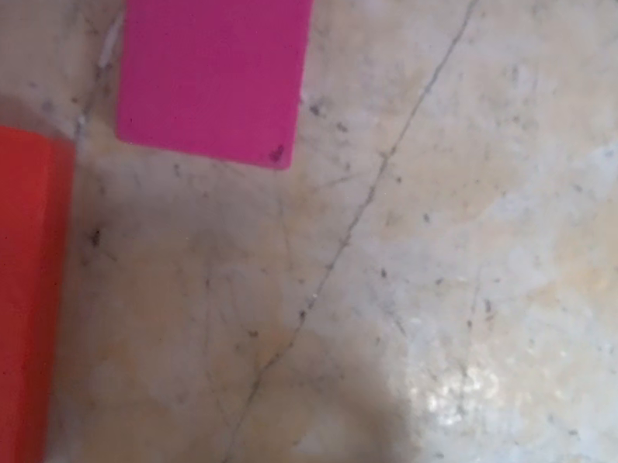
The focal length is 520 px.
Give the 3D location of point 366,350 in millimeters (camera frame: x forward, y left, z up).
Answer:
(110, -12, -24)

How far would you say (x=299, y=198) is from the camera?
104 millimetres

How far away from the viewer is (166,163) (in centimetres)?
9.9

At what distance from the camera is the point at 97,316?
0.099 m

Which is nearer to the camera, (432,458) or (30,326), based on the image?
(30,326)

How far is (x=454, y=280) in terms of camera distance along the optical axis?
0.112 m

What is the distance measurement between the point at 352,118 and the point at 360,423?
0.197 ft

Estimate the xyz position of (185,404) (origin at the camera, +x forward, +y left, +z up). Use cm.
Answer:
(10.4, 2.5, -3.3)

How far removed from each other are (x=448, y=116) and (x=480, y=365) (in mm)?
51

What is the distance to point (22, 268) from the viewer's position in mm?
82

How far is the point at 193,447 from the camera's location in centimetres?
10.5

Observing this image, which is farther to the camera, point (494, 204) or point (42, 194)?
point (494, 204)

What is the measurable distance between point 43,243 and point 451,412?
8.9cm

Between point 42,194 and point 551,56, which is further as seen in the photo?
point 551,56

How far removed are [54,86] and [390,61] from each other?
0.203ft

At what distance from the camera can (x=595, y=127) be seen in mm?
115

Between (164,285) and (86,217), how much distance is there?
0.72 inches

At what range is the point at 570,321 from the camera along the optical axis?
0.118m

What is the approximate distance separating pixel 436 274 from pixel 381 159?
0.026 meters

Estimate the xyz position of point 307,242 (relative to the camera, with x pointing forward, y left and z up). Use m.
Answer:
(0.106, 0.000, -0.003)

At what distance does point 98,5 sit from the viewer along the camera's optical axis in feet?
0.311
